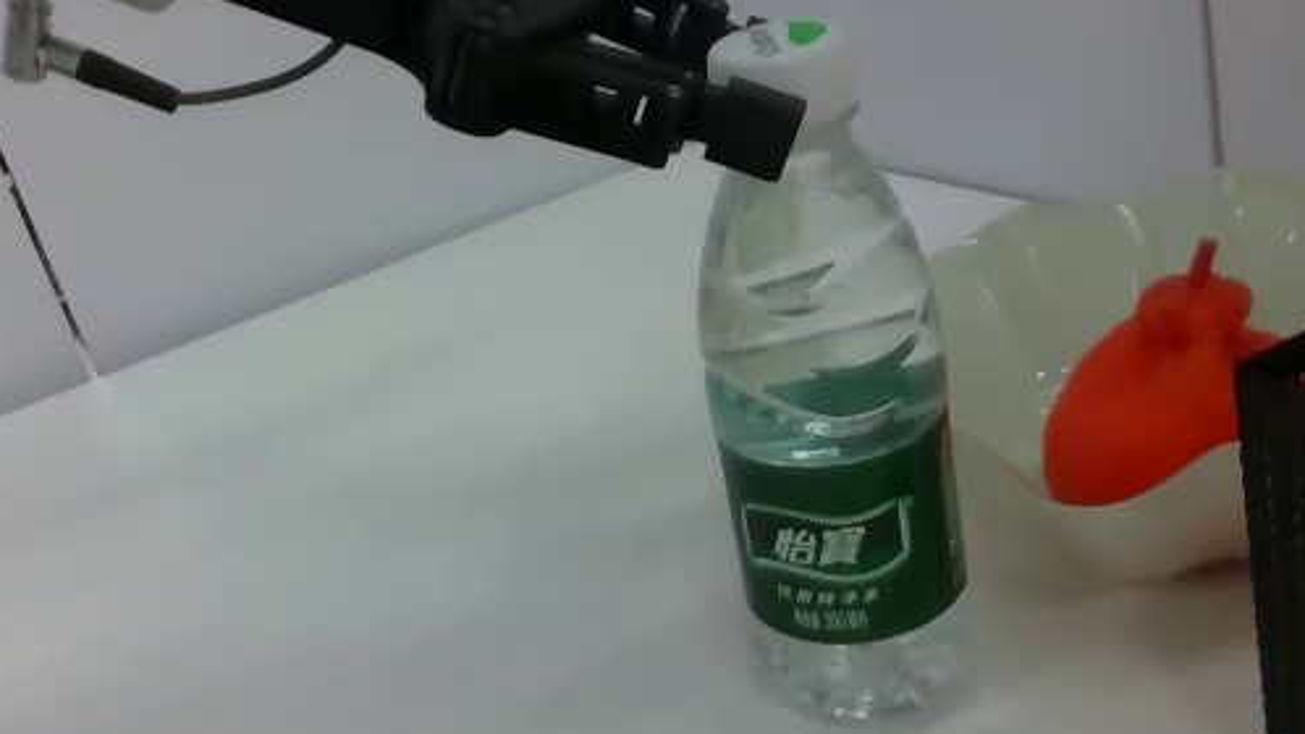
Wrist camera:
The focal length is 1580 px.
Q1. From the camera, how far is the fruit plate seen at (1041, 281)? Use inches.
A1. 22.6 inches

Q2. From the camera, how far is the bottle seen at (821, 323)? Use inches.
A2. 15.0 inches

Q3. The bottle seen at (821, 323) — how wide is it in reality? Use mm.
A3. 59 millimetres

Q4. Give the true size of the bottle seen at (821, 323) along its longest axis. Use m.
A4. 0.181 metres

